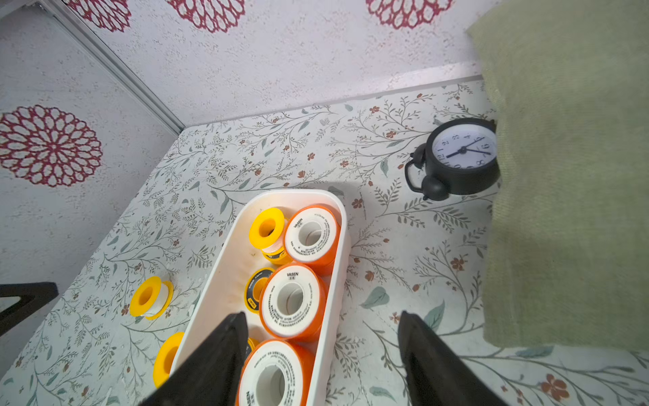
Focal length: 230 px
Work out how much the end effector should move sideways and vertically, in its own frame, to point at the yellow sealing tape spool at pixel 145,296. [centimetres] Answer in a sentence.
Aligning the claw with the yellow sealing tape spool at pixel 145,296 in the gripper's own frame takes 29.2 centimetres to the left and 21.4 centimetres down.

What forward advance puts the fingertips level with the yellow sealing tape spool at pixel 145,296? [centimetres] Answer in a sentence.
The approach depth from the fingertips to the yellow sealing tape spool at pixel 145,296 is about 20.1 centimetres.

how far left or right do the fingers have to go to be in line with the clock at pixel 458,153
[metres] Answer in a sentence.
The lateral offset of the clock at pixel 458,153 from the gripper fingertips is 0.170 metres to the right.

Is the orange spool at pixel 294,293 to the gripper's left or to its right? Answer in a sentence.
From the hand's current position, the orange spool at pixel 294,293 is to the left.

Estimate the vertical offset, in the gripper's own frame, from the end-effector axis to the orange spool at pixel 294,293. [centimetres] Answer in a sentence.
The up/down move of the end effector in its own frame that lines it up with the orange spool at pixel 294,293 is 11.9 centimetres down.

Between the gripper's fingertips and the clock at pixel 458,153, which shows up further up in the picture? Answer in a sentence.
The clock at pixel 458,153 is further up in the picture.

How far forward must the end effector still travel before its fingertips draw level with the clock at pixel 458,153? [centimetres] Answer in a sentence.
Projected onto the approach axis, the distance from the fingertips to the clock at pixel 458,153 comes to 21.7 centimetres.

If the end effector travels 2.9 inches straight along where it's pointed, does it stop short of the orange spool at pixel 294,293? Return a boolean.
True

